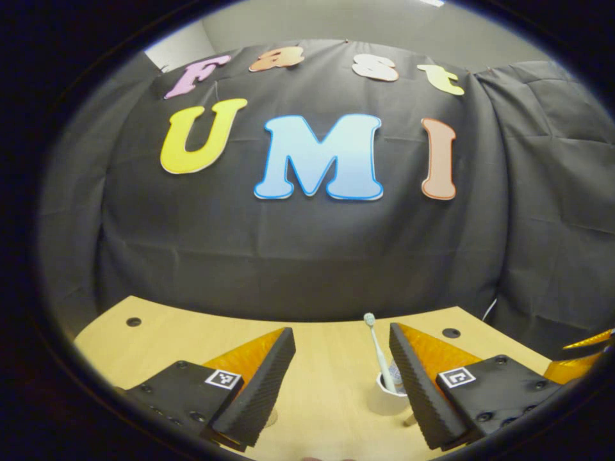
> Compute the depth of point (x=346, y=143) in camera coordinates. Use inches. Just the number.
24
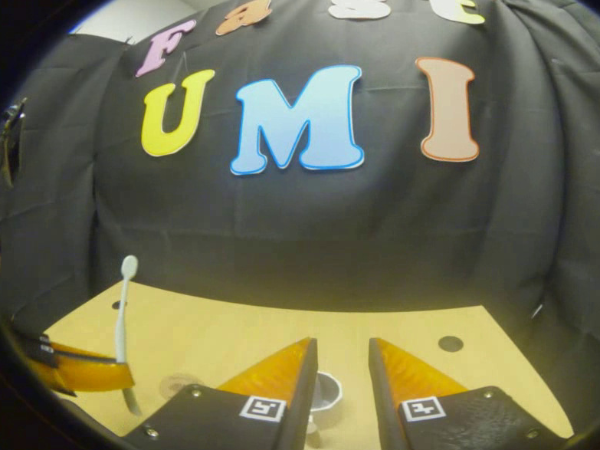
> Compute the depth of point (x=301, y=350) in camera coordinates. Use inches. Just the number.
5
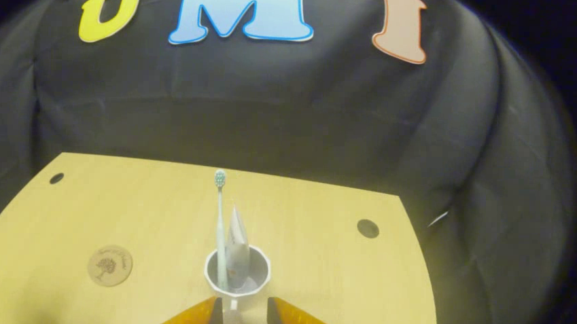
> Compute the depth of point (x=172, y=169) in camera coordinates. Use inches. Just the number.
21
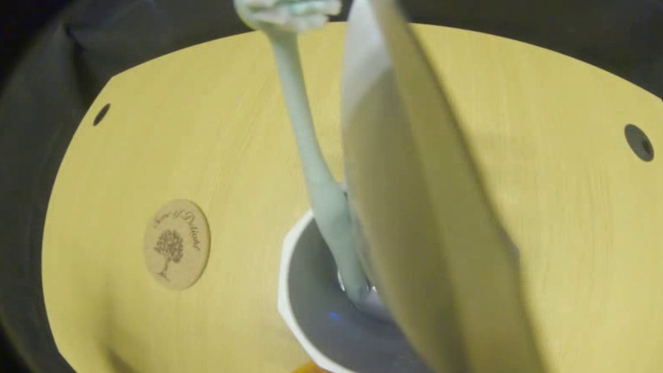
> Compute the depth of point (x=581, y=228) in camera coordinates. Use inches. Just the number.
6
